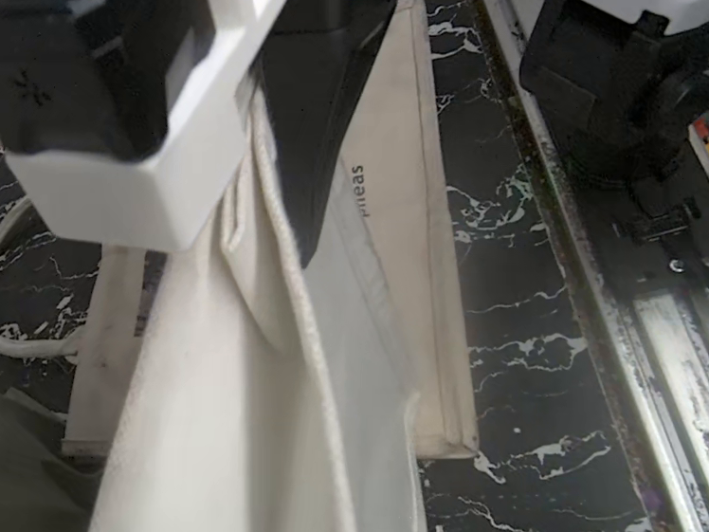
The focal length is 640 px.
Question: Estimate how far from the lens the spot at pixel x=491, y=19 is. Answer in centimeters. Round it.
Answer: 60 cm

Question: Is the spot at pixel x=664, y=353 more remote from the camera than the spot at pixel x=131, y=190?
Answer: yes

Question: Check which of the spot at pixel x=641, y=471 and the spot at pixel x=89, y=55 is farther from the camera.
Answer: the spot at pixel x=641, y=471

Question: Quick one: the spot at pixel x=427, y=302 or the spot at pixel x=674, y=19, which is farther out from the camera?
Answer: the spot at pixel x=427, y=302

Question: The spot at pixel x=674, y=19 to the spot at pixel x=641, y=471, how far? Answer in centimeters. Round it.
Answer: 24 cm

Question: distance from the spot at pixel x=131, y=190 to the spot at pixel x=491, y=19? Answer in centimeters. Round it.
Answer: 56 cm

